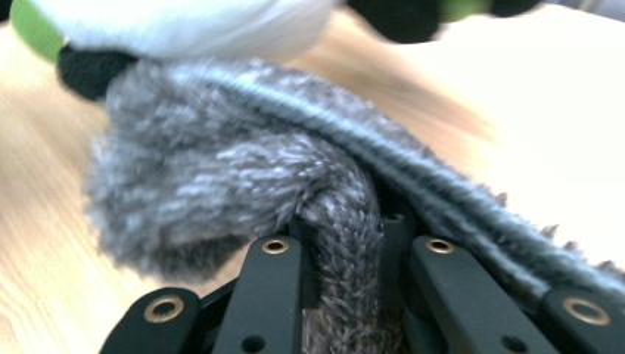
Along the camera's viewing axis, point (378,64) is 10.4 inches out.
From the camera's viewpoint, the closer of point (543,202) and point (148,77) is point (148,77).
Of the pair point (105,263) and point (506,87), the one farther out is point (506,87).
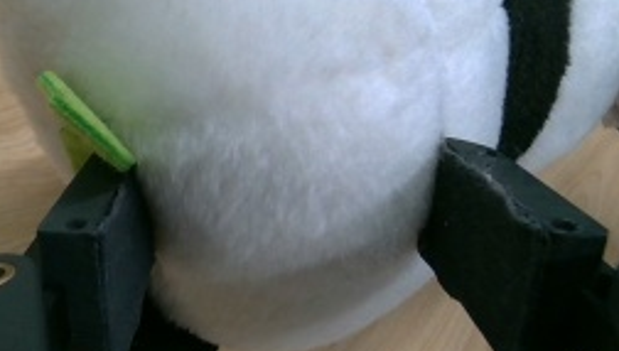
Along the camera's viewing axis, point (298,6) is 3.7 inches out.
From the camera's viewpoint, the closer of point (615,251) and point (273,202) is point (273,202).
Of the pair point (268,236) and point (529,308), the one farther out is point (268,236).
